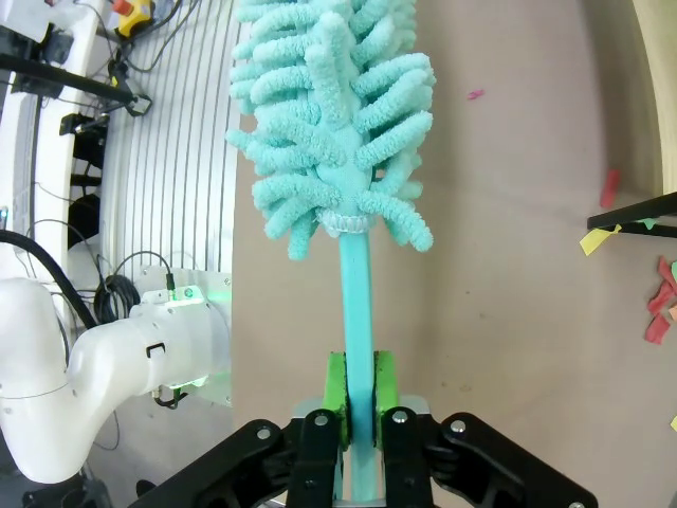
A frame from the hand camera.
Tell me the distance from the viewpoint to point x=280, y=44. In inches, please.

~3.7 in

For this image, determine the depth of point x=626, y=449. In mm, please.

~292 mm

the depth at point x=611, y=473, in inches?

~11.7 in

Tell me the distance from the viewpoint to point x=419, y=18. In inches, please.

~14.0 in

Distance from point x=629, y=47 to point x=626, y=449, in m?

~0.434 m

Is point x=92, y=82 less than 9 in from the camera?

nope

